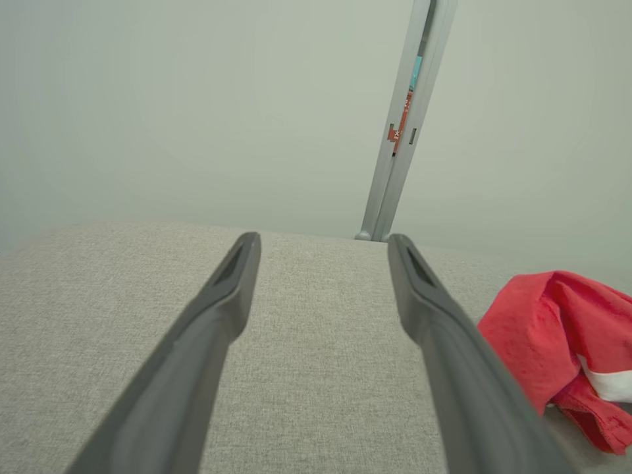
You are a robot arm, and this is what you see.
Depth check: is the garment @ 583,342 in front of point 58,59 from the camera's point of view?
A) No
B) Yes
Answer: B)
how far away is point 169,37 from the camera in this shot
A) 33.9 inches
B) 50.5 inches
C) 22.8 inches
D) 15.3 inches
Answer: C)
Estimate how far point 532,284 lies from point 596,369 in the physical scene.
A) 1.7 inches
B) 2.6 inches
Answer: B)
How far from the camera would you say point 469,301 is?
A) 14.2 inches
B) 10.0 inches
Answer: A)
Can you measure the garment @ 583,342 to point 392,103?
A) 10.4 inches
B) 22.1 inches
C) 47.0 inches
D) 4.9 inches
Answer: B)
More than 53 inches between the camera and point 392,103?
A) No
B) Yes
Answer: A)
